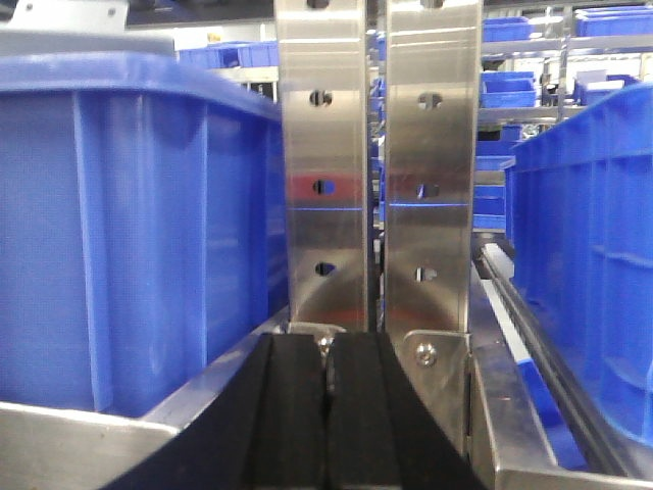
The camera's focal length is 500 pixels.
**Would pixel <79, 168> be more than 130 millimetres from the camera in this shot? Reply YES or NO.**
YES

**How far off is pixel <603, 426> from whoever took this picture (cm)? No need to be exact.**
Roughly 26 centimetres

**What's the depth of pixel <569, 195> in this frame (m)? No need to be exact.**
Roughly 0.35 metres

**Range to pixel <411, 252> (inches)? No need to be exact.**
Roughly 12 inches

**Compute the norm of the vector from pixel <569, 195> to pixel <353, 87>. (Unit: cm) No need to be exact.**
Roughly 18 centimetres

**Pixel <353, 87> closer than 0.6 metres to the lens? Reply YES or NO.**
YES

